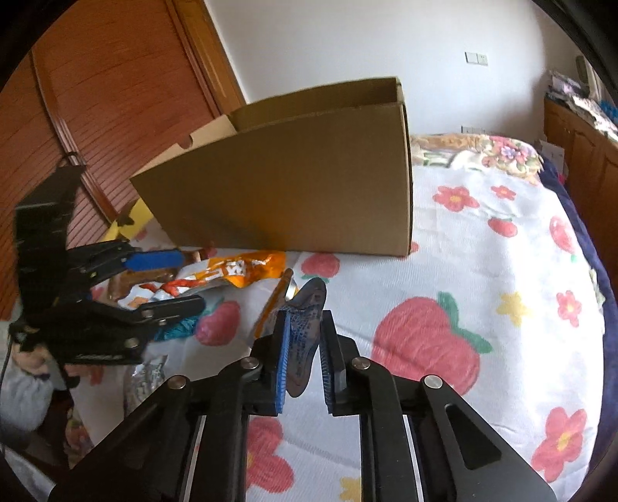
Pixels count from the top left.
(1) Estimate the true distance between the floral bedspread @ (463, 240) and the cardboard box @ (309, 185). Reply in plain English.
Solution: My estimate is 14.3cm.
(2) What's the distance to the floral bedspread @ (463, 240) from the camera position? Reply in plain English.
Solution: 17.6cm, roughly.
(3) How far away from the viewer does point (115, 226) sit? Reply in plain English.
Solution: Approximately 57.4cm.
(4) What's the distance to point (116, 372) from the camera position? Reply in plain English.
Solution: Approximately 17.2cm.
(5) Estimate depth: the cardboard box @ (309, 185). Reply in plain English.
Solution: The cardboard box @ (309, 185) sits about 16.2cm away.
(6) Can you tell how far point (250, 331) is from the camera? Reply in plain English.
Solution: It's roughly 17.7cm from the lens.
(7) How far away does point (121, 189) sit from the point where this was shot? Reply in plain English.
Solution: Depth: 63.7cm.
